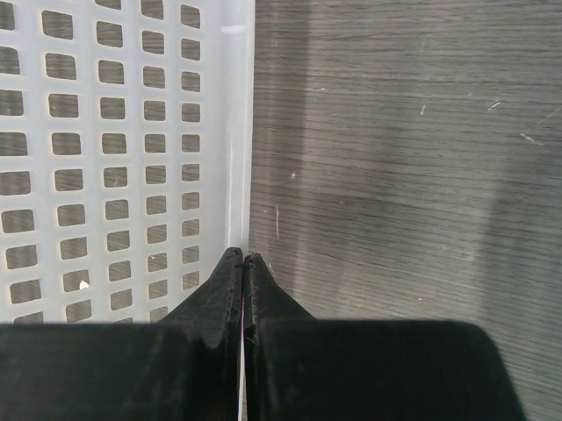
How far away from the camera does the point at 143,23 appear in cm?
15.3

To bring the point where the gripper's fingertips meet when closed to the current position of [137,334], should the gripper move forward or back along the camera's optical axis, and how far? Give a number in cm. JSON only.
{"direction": "back", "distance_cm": 11.6}

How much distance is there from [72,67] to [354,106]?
11.9 centimetres

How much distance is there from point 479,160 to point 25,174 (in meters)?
0.181

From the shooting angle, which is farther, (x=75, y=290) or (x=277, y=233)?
(x=277, y=233)

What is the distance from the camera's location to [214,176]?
170mm

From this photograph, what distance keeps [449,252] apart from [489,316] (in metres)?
0.032

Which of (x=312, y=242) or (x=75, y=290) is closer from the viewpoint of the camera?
(x=75, y=290)

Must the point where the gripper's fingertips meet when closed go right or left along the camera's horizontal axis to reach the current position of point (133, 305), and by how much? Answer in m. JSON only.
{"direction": "left", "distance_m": 0.052}

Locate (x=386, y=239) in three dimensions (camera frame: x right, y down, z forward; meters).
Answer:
(0.047, 0.013, 0.176)

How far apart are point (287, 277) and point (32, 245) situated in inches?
4.63

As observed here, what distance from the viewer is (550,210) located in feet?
0.503

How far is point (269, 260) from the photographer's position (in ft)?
0.652

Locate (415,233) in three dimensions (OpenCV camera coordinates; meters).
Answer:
(0.059, 0.010, 0.171)

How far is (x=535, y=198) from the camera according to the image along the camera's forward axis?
154 millimetres

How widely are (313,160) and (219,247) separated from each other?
60 mm

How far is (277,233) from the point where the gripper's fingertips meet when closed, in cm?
4.8

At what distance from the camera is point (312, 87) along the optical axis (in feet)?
0.574

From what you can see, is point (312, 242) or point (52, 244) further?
point (312, 242)

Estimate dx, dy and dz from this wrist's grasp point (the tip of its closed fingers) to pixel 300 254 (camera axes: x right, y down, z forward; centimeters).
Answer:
(2.4, 0.2, 4.3)

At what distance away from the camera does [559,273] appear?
156 mm

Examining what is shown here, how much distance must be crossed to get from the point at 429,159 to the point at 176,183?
110 mm

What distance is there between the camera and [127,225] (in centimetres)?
16.1

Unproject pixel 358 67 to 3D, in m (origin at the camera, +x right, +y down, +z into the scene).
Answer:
(0.033, -0.061, 0.167)

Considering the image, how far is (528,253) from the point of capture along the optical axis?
0.158m
